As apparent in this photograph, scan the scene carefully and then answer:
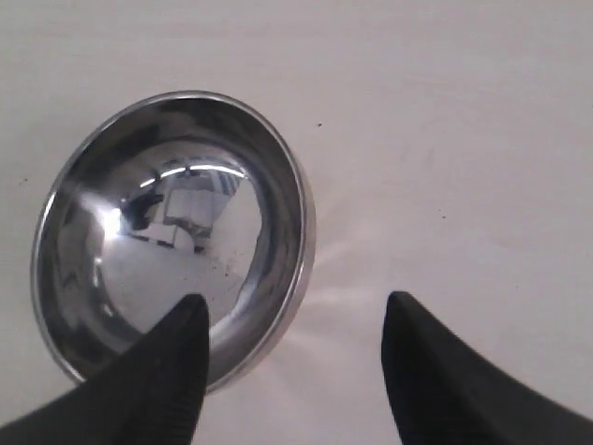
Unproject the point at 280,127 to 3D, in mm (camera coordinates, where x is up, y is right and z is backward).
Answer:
(55, -9, -268)

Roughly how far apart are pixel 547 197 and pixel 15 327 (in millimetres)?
312

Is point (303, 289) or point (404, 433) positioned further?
point (303, 289)

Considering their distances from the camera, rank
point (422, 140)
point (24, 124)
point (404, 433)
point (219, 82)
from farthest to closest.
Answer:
point (24, 124)
point (219, 82)
point (422, 140)
point (404, 433)

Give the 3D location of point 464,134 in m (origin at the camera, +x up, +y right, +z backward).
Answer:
(0.045, 0.085, -0.234)

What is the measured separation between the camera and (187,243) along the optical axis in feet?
0.87

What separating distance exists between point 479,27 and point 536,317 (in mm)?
150

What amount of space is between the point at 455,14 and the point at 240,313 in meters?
0.20

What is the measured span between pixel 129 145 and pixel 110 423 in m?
0.19

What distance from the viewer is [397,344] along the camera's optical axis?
0.348 ft

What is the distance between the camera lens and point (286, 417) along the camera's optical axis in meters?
0.23

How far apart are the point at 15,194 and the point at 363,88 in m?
0.25

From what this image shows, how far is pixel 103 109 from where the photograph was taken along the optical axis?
0.31 metres

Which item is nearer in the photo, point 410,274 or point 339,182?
point 410,274

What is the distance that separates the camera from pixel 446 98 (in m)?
0.24

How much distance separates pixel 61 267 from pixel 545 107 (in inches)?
9.70

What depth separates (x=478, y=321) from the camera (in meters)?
0.21

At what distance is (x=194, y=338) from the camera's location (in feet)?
0.34

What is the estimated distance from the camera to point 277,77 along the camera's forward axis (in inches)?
10.88

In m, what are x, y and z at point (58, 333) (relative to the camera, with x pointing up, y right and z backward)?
(-0.049, -0.105, -0.209)

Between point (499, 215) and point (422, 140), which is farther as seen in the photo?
point (422, 140)

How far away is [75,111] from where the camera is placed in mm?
322

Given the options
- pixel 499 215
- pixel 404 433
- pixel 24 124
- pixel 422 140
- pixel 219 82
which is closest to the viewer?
pixel 404 433
